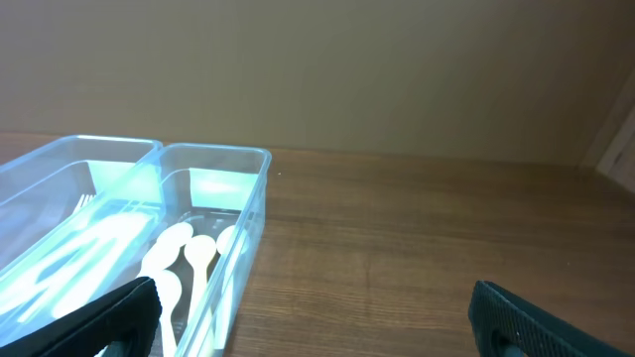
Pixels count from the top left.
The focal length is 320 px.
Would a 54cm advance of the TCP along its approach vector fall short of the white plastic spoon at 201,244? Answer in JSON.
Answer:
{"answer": false}
